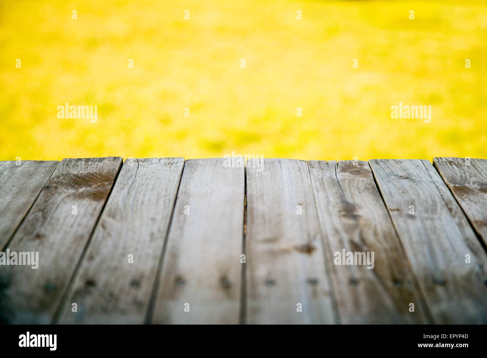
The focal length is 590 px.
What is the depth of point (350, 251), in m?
1.119
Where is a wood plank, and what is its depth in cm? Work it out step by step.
Pixel: (123, 238)
Edge pixels: (95, 323), (161, 158)
Span in pixels = √((161 - 95)² + (323 - 158)²) = 178 px
Actual span ≈ 34.0 cm
Depth = focal length × actual span / span in pixels = 590 × 34.0 / 178 = 112.7 cm
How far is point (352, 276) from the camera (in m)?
1.058
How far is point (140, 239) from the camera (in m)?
1.144
